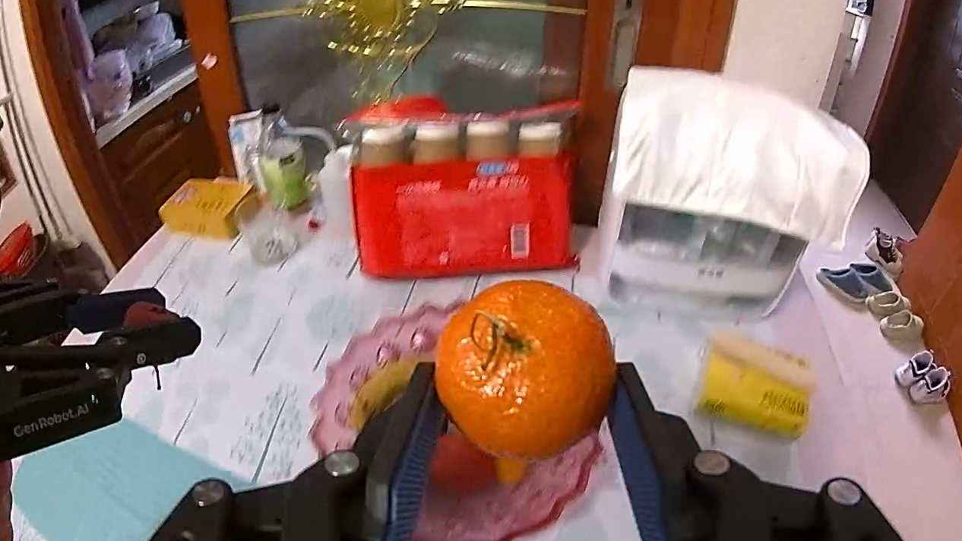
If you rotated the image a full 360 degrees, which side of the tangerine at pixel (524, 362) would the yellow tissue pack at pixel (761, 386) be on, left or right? right
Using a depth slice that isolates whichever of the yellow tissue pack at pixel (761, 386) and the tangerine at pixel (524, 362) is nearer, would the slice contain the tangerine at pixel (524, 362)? yes
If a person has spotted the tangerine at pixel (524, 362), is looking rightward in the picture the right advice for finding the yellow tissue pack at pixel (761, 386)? yes
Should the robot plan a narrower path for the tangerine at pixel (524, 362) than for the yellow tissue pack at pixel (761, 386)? yes
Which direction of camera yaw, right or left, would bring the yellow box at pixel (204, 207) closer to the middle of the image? left
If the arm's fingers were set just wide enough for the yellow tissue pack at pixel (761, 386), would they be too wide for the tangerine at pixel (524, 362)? yes
